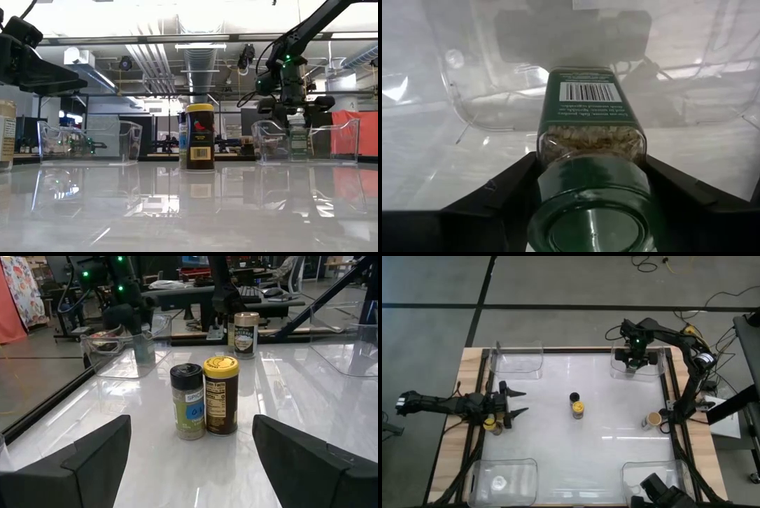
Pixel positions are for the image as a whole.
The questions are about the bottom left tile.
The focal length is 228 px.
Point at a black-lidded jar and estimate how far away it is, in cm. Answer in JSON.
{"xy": [187, 411], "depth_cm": 31.4}
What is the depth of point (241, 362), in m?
0.582
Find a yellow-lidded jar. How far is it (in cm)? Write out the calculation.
Position in the image: (221, 394)
Edge pixels: (221, 355), (221, 434)
Apparent span = 434 - 355 = 79 px
Real span ≈ 11.5 cm
Depth = focal length · real span / apparent span = 228 · 11.5 / 79 = 33.2 cm
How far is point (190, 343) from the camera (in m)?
0.756
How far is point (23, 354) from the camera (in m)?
4.187
